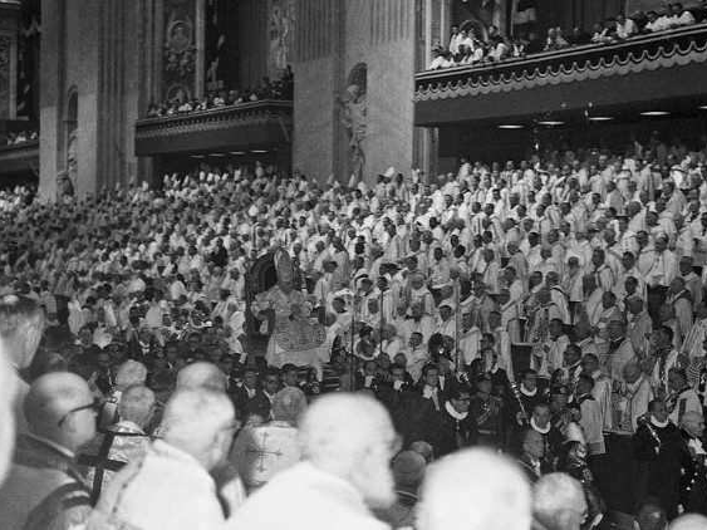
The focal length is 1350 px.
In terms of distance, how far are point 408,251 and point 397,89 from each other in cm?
725

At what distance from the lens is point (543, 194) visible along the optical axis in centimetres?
2040

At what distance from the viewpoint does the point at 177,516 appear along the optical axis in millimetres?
3544

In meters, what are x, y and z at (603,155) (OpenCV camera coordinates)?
(3.97, -1.75, 21.38)

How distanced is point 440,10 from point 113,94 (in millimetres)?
14715

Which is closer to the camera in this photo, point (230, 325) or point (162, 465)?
point (162, 465)

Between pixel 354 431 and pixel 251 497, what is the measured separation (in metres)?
0.32

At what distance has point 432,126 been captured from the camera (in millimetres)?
25527

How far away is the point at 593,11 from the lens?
89.9ft

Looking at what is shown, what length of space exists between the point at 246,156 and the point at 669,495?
26474 mm

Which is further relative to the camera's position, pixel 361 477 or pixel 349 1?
pixel 349 1

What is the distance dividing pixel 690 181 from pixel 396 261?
466 centimetres

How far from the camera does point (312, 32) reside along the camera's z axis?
30.6 m

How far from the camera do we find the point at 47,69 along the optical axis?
4328cm

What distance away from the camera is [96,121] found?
3901cm

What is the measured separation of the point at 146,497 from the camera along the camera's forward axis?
3586mm

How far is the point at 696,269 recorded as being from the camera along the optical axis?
1663 cm

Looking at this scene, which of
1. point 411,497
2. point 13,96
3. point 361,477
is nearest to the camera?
point 361,477

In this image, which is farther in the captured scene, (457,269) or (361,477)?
(457,269)

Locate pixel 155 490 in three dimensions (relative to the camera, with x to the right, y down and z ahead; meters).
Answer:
(-0.52, 0.59, 3.59)

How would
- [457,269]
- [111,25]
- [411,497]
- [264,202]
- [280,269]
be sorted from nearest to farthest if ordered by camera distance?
[411,497]
[280,269]
[457,269]
[264,202]
[111,25]

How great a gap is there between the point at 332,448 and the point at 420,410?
9.57 meters

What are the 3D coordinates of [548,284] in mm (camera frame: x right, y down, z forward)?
(2435, 244, 16851)
